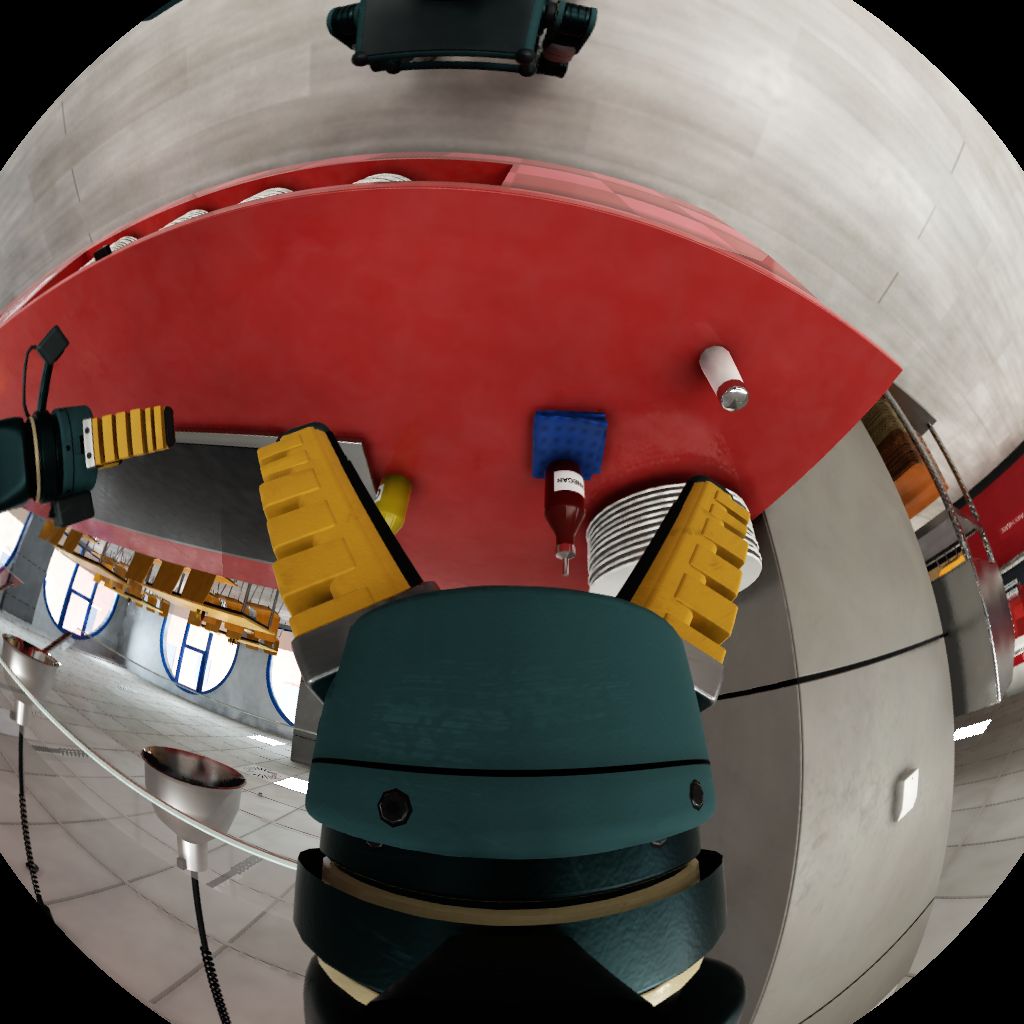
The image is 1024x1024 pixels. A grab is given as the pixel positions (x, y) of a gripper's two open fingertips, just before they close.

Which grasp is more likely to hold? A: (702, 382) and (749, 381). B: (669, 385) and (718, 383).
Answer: A

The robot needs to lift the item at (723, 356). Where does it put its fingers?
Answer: [[704, 391], [748, 369]]

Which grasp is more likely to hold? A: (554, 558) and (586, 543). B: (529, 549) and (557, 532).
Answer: A

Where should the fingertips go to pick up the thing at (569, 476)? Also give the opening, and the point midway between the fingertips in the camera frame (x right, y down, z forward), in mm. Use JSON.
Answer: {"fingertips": [[550, 542], [580, 555]], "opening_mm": 52, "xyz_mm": [64, 44, 430]}

